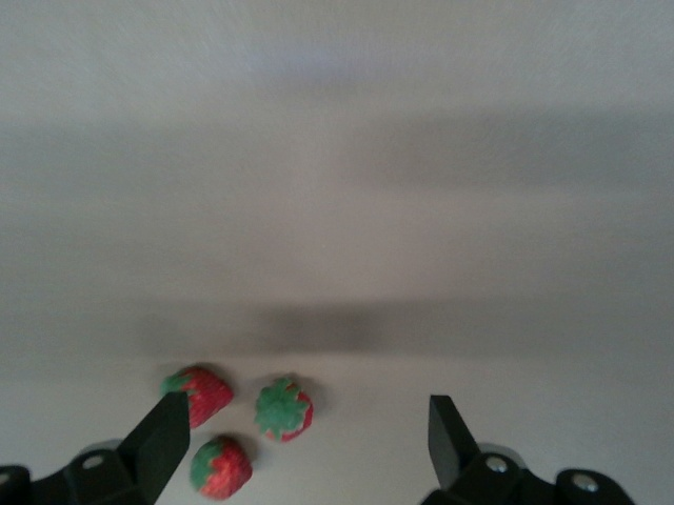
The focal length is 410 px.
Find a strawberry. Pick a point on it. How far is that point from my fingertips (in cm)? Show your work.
Where the fingertips would meet: at (312, 402), depth ≈ 16.4 cm
Strawberry: at (209, 394), depth ≈ 21.7 cm
Ahead = object depth − fingertip depth = 21.7 − 16.4 = 5.3 cm
Right of the fingertips ≈ -5.9 cm
Down from the fingertips ≈ 1.5 cm
Straight-line distance = √(ahead² + right² + down²) = √(5.3² + (-5.9)² + 1.5²) = 8.1 cm
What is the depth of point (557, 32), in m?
0.159
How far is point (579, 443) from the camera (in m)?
0.235
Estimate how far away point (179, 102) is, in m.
0.177
